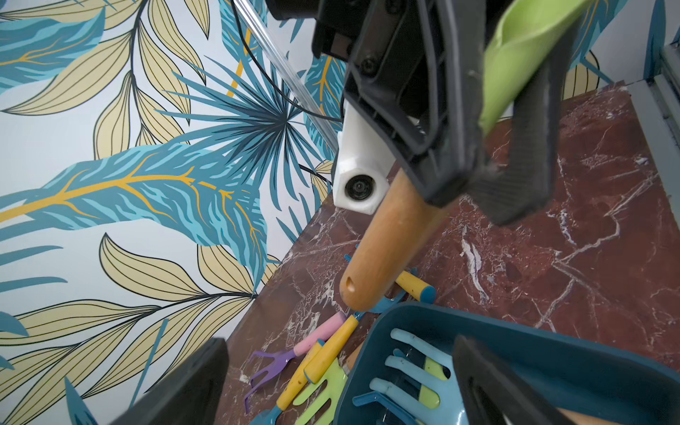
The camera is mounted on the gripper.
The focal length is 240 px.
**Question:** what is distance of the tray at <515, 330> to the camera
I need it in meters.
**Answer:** 0.199 meters

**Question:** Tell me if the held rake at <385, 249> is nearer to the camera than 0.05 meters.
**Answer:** no

